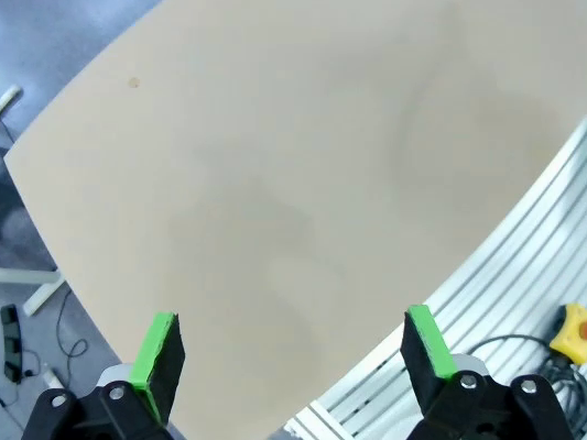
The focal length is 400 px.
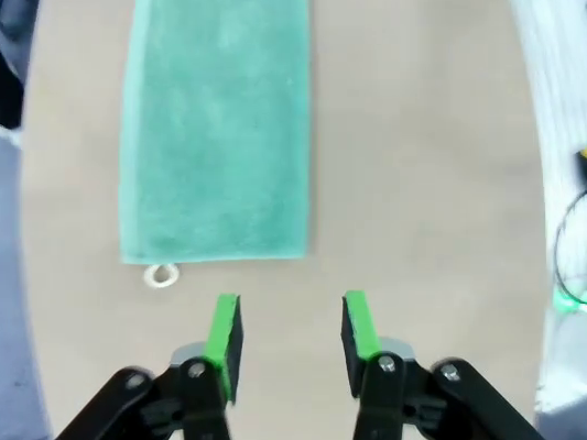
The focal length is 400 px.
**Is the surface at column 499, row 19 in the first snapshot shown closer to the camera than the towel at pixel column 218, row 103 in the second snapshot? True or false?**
False.

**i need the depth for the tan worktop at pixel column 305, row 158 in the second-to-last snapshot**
49.6 centimetres.

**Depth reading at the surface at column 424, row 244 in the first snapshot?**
46.5 centimetres.

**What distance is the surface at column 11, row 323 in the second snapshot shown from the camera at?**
116.7 centimetres.

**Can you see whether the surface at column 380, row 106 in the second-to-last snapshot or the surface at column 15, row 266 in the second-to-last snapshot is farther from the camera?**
The surface at column 15, row 266 in the second-to-last snapshot.

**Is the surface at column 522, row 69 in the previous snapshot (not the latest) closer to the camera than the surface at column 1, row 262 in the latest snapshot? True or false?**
True.

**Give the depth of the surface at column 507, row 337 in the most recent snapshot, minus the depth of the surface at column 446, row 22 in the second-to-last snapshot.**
-9.6 centimetres.

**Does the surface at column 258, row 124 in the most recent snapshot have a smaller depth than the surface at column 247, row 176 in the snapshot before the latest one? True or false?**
True.

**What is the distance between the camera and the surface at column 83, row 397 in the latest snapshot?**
36.3 centimetres.

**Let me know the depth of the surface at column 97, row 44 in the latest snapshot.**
36.3 centimetres.

